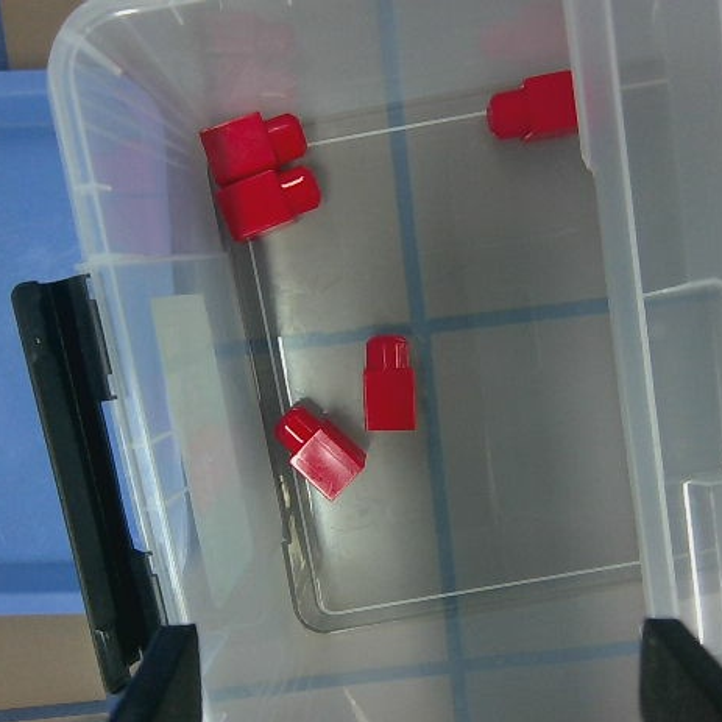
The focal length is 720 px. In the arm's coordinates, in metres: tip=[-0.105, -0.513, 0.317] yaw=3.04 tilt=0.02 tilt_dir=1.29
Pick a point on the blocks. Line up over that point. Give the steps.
Blocks: pixel (387, 382)
Spot straight below the gripper: (382, 412)
Error right in the picture: about 0.003 m
Error up in the picture: about 0.018 m
Picture right, in the arm's axes = (cos(yaw), sin(yaw)) = (cos(3.04), sin(3.04)) = (-0.995, 0.101)
Picture up, in the arm's axes = (-sin(yaw), cos(yaw)) = (-0.101, -0.995)
Move = error right * picture right + error up * picture up = 0.003 * (-0.995, 0.101) + 0.018 * (-0.101, -0.995) = (-0.005, -0.018) m
Goal = tip + move = (-0.105, -0.513) + (-0.005, -0.018) = (-0.110, -0.531) m
Length of the move = sqrt((-0.005)^2 + (-0.018)^2) = 0.019 m
Lined up to begin with (within 0.02 m)? 0.019 < 0.02, so yes
